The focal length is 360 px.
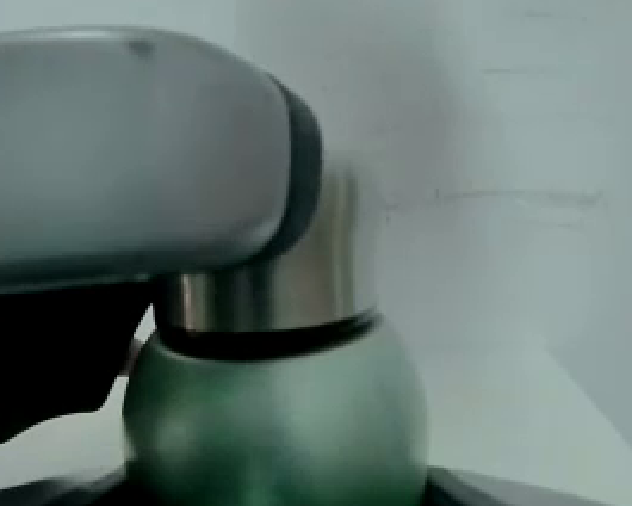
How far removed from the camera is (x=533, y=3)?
290 millimetres

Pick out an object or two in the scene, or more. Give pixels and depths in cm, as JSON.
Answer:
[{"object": "green cup", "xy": [277, 492], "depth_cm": 6.5}]

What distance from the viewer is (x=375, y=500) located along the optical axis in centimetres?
7.2

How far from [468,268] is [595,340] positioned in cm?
14.1

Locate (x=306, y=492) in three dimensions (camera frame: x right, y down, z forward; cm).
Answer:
(-0.1, 5.0, 6.6)

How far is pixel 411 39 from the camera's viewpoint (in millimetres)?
323

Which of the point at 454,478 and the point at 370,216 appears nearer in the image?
the point at 454,478

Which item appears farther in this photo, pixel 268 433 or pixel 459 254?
pixel 459 254

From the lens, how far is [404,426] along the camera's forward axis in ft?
0.26

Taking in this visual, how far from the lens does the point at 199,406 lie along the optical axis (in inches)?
2.70

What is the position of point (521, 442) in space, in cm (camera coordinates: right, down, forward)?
(12.5, 10.9, 18.4)

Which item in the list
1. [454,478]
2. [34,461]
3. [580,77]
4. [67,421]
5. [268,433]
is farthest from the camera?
[580,77]

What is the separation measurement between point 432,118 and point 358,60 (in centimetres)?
9.1

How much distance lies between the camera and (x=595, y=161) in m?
0.29

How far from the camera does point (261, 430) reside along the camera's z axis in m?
0.07

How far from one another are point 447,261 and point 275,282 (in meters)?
0.29

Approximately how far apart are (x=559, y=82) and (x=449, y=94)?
0.10 metres

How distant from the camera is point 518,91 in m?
0.30
